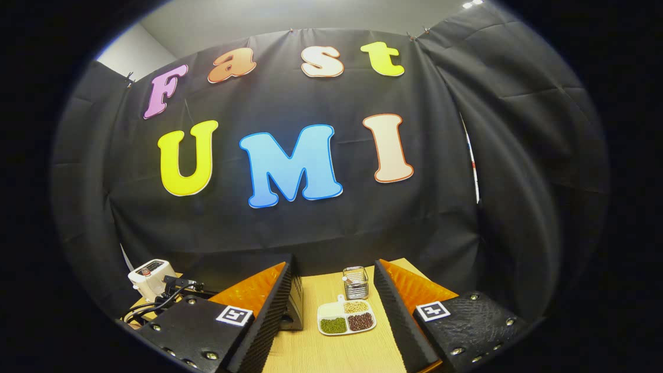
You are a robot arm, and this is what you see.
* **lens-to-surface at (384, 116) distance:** 70.7 centimetres
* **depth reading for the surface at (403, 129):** 72.2 centimetres
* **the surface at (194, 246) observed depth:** 60.6 centimetres
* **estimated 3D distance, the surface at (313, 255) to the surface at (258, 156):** 48.7 centimetres
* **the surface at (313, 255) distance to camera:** 71.2 centimetres
